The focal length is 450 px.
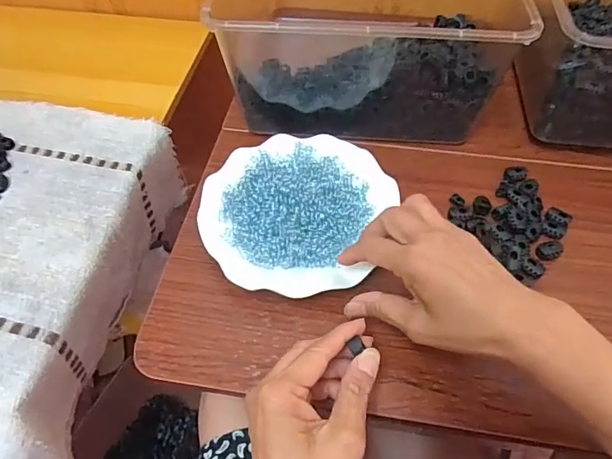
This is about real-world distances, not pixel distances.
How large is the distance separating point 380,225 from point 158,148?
1.077 ft

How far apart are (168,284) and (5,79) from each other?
473 mm

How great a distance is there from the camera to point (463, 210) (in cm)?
44.0

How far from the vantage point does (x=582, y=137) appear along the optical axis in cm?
46.9

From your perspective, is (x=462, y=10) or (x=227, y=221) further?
(x=462, y=10)

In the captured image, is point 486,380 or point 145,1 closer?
point 486,380

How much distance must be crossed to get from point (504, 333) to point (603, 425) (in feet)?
0.236

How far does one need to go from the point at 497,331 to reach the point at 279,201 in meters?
0.214

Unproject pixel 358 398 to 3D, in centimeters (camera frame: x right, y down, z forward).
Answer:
(3.3, 10.5, 28.4)

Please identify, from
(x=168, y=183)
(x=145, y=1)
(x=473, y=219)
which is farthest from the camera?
(x=145, y=1)

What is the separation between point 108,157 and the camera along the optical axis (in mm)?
525

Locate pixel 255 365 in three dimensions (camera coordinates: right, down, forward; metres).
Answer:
(-0.041, 0.108, 0.362)

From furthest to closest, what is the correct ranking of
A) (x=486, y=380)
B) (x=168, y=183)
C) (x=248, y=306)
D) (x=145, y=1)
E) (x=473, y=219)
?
(x=145, y=1) → (x=168, y=183) → (x=473, y=219) → (x=248, y=306) → (x=486, y=380)

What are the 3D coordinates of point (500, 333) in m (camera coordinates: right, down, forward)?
(0.121, 0.064, 0.283)

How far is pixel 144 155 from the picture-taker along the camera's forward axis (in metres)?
0.530

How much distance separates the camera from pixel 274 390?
0.270 m

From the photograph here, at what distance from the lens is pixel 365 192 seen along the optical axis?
0.440m

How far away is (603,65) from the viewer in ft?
1.422

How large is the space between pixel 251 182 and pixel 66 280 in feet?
0.659

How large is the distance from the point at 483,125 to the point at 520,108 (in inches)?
1.77

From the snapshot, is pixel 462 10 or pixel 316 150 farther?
pixel 462 10

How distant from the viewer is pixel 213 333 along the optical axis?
0.379 meters

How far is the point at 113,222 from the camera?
0.476m
